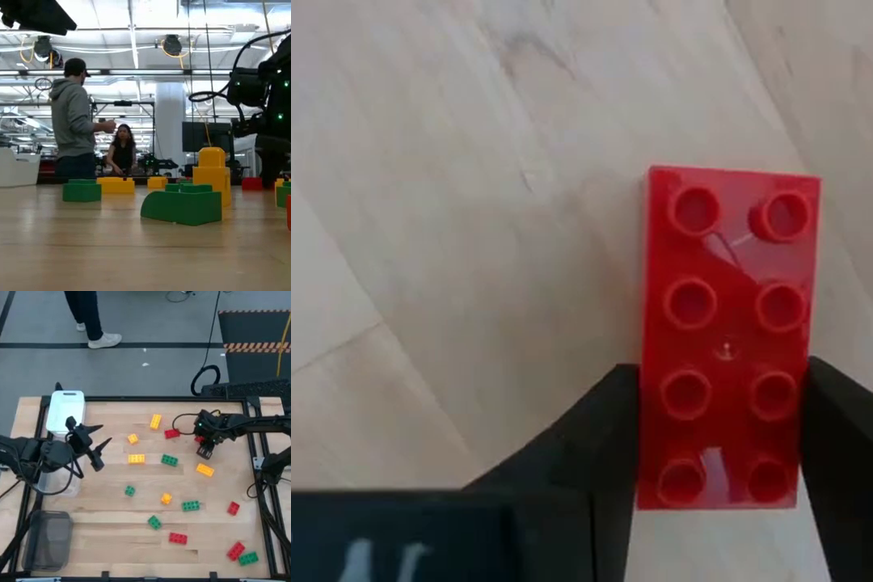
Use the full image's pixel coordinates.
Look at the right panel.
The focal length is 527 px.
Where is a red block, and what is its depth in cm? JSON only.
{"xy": [726, 336], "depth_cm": 9.0}
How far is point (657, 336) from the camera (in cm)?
8.9
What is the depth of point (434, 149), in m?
0.093
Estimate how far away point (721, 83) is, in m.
0.097
